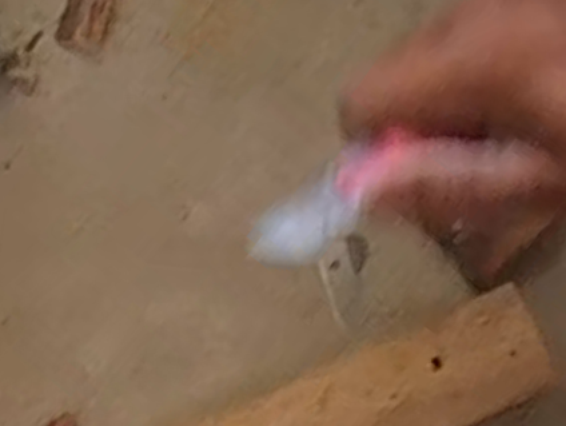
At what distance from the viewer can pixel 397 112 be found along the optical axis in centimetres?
30.5

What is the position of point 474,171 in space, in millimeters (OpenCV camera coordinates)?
(58, -12, 290)

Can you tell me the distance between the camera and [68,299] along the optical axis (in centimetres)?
54.3

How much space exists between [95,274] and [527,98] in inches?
12.81

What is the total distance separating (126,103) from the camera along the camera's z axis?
578mm

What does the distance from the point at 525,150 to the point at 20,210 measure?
1.147 feet

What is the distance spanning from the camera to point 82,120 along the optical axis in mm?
573

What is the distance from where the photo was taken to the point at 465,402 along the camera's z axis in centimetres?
49.7

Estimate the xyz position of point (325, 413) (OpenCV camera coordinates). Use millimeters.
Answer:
(22, 105, 490)

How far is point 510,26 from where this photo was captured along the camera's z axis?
0.297 meters

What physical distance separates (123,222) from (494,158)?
31.3 cm

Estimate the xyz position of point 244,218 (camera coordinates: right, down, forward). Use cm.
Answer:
(-2.3, 0.3, 56.3)

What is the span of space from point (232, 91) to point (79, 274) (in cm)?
14.6

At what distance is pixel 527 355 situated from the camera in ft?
1.659

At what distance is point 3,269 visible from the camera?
54.4 cm

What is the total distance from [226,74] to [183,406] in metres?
0.205

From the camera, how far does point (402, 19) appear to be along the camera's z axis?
595 mm

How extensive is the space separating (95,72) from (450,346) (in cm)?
26.9
